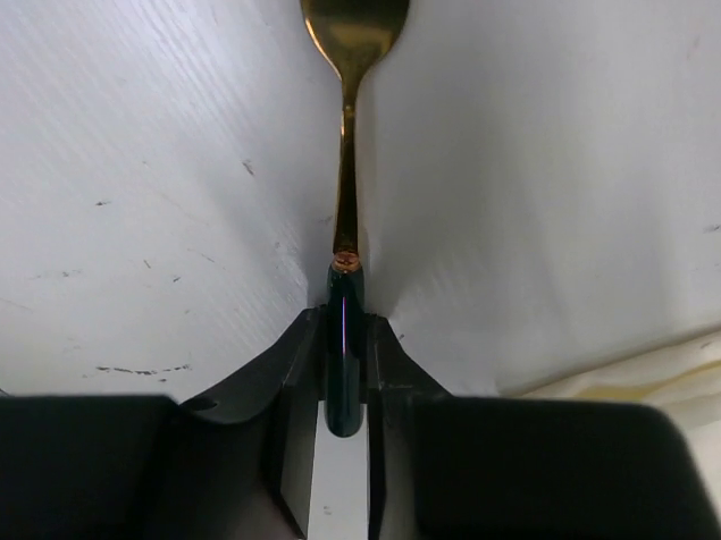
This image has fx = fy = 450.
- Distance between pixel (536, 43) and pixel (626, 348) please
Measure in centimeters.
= 10.5
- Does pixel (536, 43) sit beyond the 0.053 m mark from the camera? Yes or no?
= Yes
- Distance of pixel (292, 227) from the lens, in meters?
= 0.132
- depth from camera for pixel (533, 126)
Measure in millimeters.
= 110
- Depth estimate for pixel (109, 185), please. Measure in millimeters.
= 127
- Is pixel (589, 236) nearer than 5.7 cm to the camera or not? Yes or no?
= No
